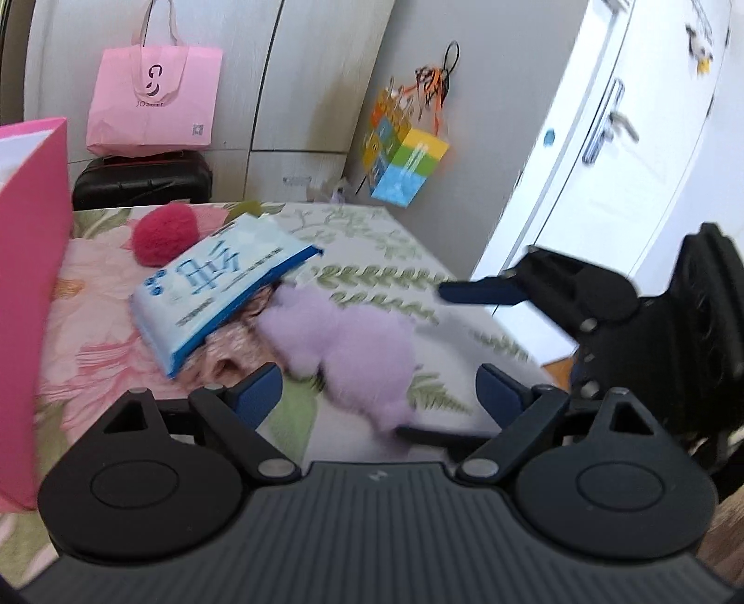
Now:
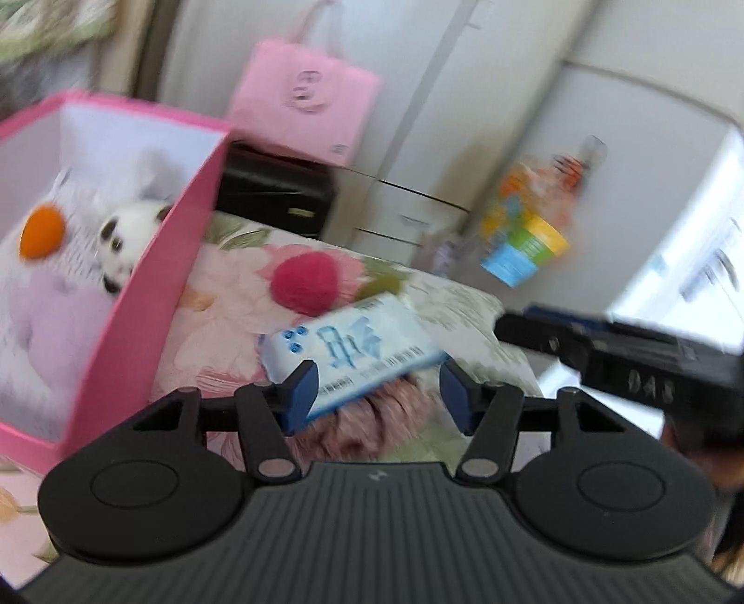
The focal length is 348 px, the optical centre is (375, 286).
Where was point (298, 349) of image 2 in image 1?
[159, 290]
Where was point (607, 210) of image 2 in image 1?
[479, 103]
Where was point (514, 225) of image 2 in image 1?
[391, 146]
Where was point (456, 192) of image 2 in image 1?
[329, 138]
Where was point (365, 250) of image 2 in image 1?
hidden
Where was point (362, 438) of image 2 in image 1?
[233, 356]
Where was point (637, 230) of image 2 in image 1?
[514, 110]
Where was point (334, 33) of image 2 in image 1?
[171, 23]
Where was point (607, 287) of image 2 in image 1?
[500, 173]
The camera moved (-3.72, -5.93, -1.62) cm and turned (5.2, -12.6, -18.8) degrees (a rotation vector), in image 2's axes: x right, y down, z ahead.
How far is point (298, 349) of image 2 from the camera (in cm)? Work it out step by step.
In image 1: (159, 290)
Lens distortion: too large to triangulate
Depth ≈ 23.3 cm
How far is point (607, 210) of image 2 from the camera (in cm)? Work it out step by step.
In image 1: (479, 103)
Lens distortion: too large to triangulate
Depth ≈ 62.3 cm
